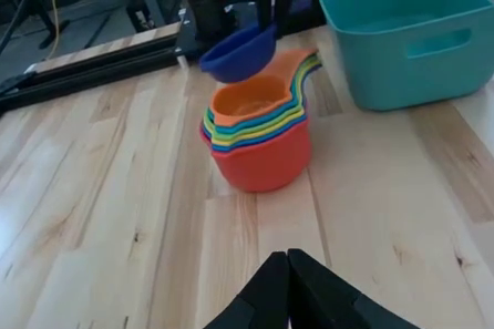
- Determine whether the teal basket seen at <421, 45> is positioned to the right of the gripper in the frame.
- Yes
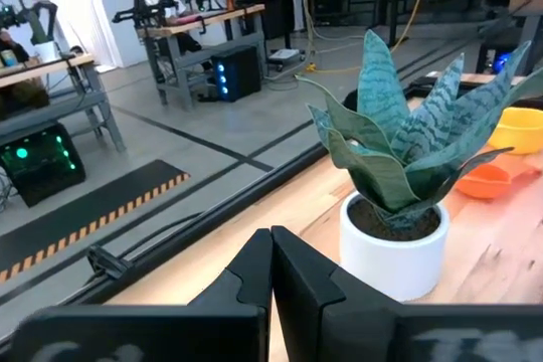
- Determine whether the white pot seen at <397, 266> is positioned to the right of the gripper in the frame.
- Yes
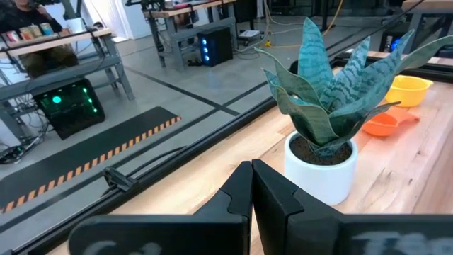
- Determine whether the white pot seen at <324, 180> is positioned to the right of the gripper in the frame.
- Yes
